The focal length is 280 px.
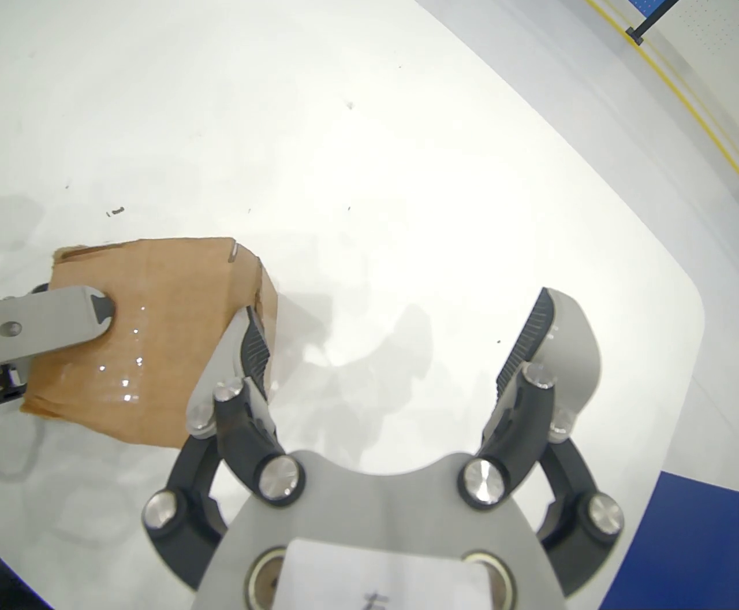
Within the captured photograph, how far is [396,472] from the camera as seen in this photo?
0.199m

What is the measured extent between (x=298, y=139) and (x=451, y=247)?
16.7 centimetres

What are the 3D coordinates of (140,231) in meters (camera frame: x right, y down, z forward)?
(-0.176, -0.041, 0.185)

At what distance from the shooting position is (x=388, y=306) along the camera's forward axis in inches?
8.92

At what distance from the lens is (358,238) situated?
232mm

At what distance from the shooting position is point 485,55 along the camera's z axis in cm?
134.2

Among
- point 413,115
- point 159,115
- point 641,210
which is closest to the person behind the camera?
point 159,115

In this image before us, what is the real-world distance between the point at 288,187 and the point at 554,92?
1.814m

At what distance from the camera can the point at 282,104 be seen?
0.238m

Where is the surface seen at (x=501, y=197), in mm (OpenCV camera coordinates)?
(121, -94, 286)

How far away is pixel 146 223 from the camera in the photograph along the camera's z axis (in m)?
0.188

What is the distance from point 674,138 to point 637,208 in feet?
2.649

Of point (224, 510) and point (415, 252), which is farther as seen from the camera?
point (415, 252)

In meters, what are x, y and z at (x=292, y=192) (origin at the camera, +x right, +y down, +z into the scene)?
(-0.074, -0.079, 0.224)

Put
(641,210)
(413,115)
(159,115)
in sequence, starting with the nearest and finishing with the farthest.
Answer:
(159,115)
(413,115)
(641,210)

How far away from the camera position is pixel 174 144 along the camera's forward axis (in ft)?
0.671

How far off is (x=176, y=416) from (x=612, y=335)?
1.226ft

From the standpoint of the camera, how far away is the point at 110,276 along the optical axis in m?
0.116

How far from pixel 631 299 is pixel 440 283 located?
23.8cm

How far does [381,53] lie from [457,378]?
334mm

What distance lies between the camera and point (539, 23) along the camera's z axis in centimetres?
153.2

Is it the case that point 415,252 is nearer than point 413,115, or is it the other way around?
point 415,252

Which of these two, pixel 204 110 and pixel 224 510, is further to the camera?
pixel 204 110
